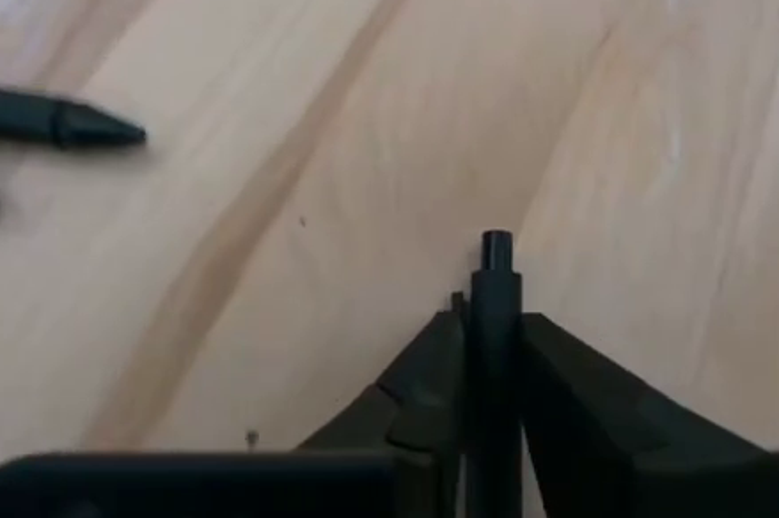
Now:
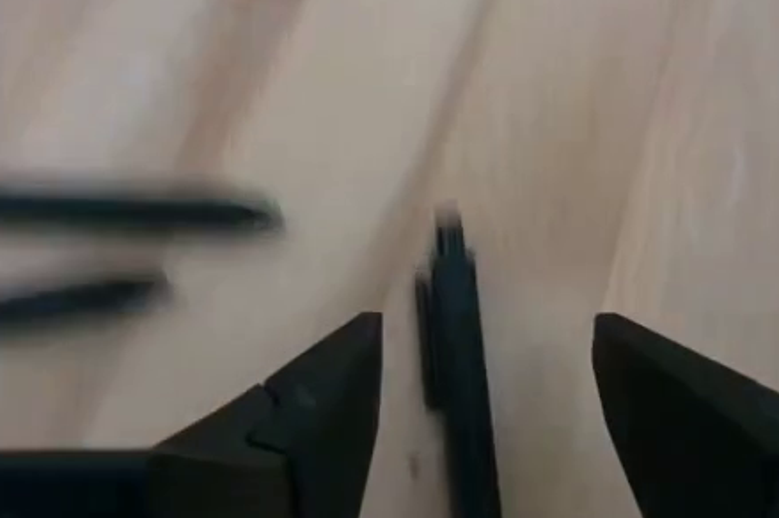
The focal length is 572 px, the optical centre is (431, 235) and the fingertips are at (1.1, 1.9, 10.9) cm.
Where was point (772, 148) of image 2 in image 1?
[709, 142]
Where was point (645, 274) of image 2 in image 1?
[549, 256]
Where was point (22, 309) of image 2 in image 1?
out of view
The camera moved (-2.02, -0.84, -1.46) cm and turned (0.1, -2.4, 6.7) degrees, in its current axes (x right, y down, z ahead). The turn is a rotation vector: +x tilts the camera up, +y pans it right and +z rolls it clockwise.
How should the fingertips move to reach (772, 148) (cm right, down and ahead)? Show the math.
Match in image 1: (709, 142)
Lens distortion: small
Without the rotation = (709, 142) rotated by (-0.1, 2.4, -6.7) degrees = (726, 107)
Disparity in x = 726 - 772 = -46 px
Pixels from centre = 726 - 431 = 295 px
Depth = (focal length * move right - pixels from centre * move ahead) / disparity = (572 * (-2.02) - 295 * (-1.46)) / (-46) = (-1155.44 - (-430.7)) / (-46) = -724.74 / (-46) = 15.8 cm
Right of the camera = (x - centre x) * depth / focal length = (772 - 431) * 15.8 / 572 = 9.4 cm
Down from the camera = (y - centre y) * depth / focal length = (148 - 235) * 15.8 / 572 = -2.4 cm
From the fingertips = (right, down, depth) - fingertips = (9.4, -2.4, 15.8) - (1.1, 1.9, 10.9) = (8.3, -4.3, 4.9) cm
Between the fingers? no
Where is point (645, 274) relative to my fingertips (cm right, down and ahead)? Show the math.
Match in image 1: (549, 256)
Lens distortion: small
Without the rotation = (549, 256) rotated by (-0.1, 2.4, -6.7) degrees = (576, 242)
Disparity in x = 576 - 645 = -69 px
Pixels from centre = 576 - 431 = 145 px
Depth = (focal length * move right - pixels from centre * move ahead) / disparity = (572 * (-2.02) - 145 * (-1.46)) / (-69) = (-1155.44 - (-211.7)) / (-69) = -943.74 / (-69) = 13.7 cm
Right of the camera = (x - centre x) * depth / focal length = (645 - 431) * 13.7 / 572 = 5.1 cm
Down from the camera = (y - centre y) * depth / focal length = (274 - 235) * 13.7 / 572 = 0.9 cm
From the fingertips = (right, down, depth) - fingertips = (5.1, 0.9, 13.7) - (1.1, 1.9, 10.9) = (4.0, -1.0, 2.8) cm
Between the fingers? no
